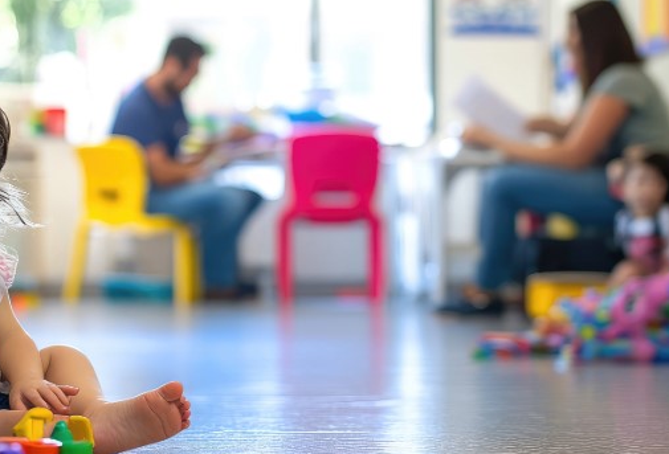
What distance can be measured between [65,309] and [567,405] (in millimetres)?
3086

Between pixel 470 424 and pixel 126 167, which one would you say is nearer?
pixel 470 424

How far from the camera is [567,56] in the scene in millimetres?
6112

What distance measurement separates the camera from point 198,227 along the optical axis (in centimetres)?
543

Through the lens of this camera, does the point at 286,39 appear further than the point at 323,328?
Yes

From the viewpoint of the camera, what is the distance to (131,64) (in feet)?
22.4

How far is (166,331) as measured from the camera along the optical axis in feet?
12.3

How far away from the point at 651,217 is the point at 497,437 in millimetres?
2115

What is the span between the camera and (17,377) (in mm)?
1581

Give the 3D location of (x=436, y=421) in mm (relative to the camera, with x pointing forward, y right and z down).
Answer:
(1907, 142, 273)

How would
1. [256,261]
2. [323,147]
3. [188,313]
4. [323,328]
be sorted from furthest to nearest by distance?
1. [256,261]
2. [323,147]
3. [188,313]
4. [323,328]

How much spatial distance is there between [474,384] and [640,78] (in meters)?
1.92

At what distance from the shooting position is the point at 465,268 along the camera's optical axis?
21.8 ft

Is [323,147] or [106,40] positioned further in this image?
[106,40]

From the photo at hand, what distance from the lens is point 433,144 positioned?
6108mm

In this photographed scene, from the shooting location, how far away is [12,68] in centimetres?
685

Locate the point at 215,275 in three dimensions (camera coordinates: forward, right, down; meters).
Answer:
(5.47, -0.48, 0.20)

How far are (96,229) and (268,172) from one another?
2.99ft

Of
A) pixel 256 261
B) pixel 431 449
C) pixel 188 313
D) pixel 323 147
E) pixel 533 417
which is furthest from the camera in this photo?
pixel 256 261

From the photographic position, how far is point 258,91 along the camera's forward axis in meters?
6.77

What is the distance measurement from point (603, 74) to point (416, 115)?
8.63 feet

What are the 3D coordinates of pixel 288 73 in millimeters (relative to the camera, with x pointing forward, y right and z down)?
(6747, -232, -769)

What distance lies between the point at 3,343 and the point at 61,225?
479 cm
